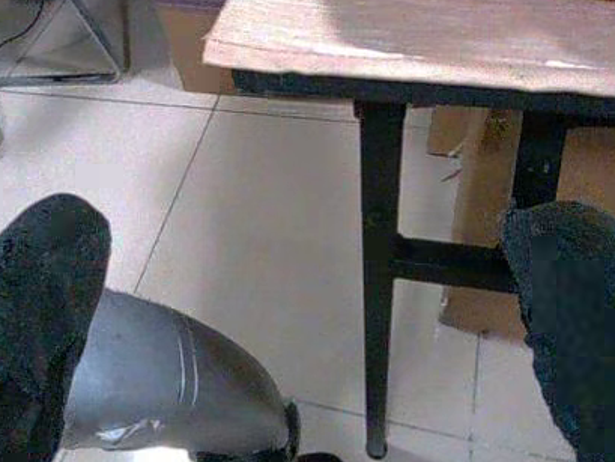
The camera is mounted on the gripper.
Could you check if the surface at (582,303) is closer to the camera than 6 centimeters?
No.
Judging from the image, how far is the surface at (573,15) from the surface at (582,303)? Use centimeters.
18.4 centimeters.
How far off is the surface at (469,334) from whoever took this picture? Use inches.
33.1 inches.
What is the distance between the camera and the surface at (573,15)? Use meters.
0.228 meters.
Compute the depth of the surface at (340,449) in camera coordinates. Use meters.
0.795 meters.
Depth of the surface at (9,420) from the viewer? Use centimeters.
6.6 centimeters.
